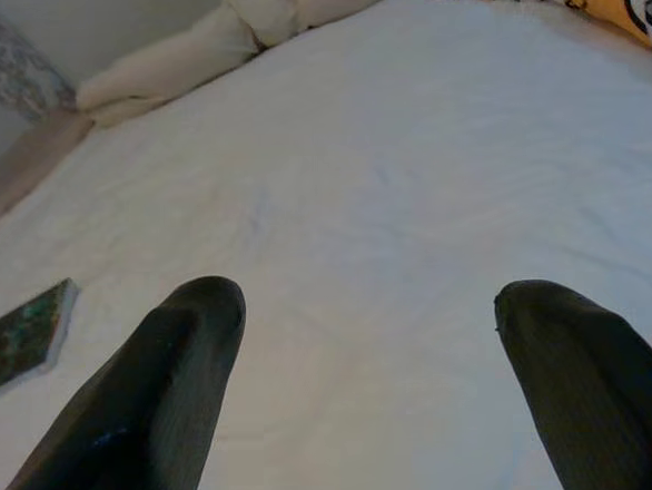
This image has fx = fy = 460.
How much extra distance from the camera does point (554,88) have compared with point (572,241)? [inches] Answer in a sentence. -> Point (554,88) is 5.3 inches farther back.
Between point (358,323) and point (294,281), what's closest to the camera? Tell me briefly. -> Going with point (358,323).
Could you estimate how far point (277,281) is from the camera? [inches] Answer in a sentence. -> It's 15.3 inches away.
